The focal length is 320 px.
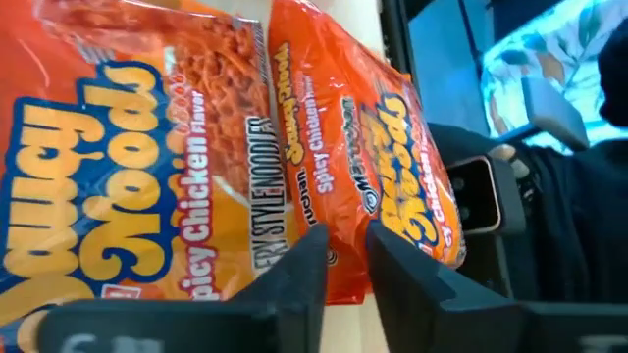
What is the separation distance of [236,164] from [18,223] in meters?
0.068

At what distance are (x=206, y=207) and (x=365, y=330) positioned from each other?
11.3 centimetres

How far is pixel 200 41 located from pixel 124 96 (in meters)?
0.037

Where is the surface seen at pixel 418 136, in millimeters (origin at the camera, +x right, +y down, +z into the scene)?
(46, -20, 145)

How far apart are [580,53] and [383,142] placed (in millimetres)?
2047

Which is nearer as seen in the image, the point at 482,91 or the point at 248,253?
the point at 248,253

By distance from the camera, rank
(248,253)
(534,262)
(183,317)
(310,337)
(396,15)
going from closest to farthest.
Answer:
(183,317), (310,337), (248,253), (396,15), (534,262)

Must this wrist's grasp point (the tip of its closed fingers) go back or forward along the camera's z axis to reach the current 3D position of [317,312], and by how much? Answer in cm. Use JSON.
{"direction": "back", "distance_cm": 3.8}

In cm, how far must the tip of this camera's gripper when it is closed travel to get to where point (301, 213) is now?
1.8

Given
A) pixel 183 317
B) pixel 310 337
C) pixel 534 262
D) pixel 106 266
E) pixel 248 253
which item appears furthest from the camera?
pixel 534 262

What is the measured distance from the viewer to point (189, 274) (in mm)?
111

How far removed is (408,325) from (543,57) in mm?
2145

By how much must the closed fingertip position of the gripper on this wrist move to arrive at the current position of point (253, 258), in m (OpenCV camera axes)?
(-0.034, 0.011, 0.013)

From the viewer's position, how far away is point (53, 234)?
96 mm

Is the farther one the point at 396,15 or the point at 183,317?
the point at 396,15

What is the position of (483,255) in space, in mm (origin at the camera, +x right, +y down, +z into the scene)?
(96, 43, 182)

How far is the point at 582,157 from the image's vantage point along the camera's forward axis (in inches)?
20.61

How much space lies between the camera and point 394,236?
0.308ft

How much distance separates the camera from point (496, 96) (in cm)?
186.0

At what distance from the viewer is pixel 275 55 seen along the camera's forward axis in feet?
0.446

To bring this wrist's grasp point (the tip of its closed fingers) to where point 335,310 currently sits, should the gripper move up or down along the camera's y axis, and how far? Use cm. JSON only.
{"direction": "down", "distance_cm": 5.0}

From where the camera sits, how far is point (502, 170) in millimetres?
180

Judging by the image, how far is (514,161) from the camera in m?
0.476

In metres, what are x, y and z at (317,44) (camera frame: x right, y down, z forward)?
(0.000, -0.055, 0.127)

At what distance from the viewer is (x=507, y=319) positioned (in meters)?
0.039

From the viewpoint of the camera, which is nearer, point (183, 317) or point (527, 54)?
point (183, 317)

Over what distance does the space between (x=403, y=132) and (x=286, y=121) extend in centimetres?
5.1
